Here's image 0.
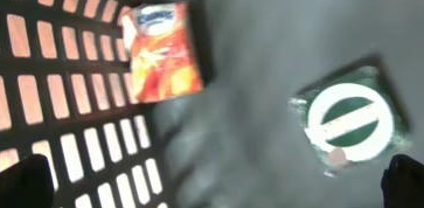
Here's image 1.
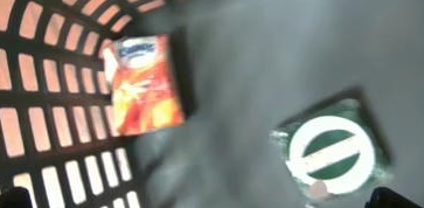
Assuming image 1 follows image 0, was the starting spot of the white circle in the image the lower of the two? no
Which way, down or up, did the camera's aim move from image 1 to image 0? down
